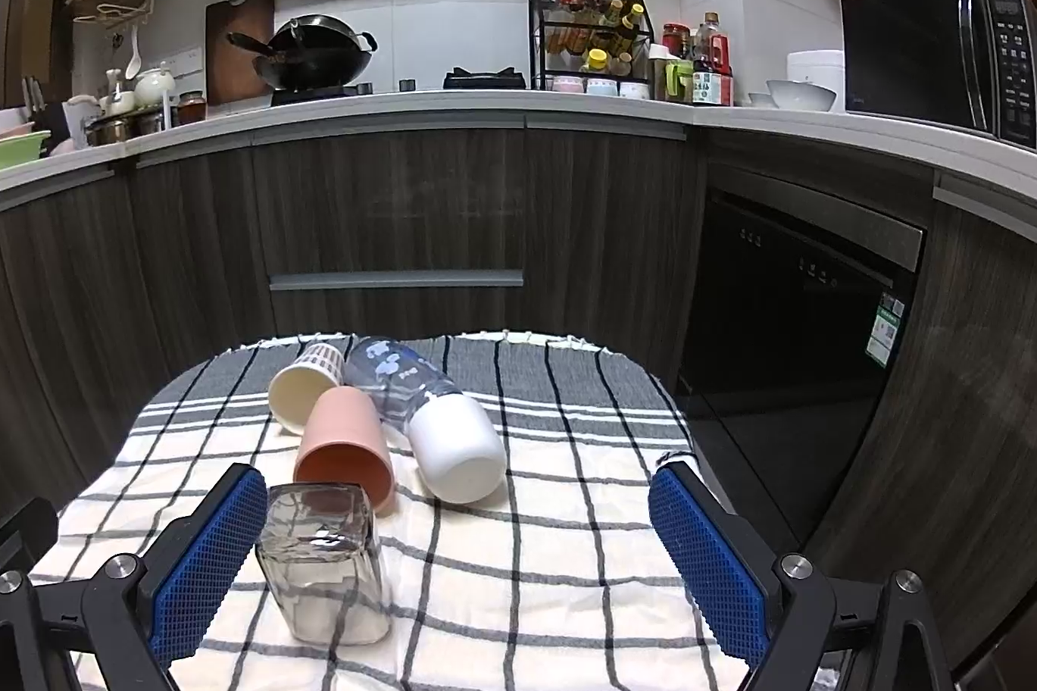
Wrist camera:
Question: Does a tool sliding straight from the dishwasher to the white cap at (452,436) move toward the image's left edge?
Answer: yes

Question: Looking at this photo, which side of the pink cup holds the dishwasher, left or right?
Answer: right

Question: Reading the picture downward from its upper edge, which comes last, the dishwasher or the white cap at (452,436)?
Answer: the white cap

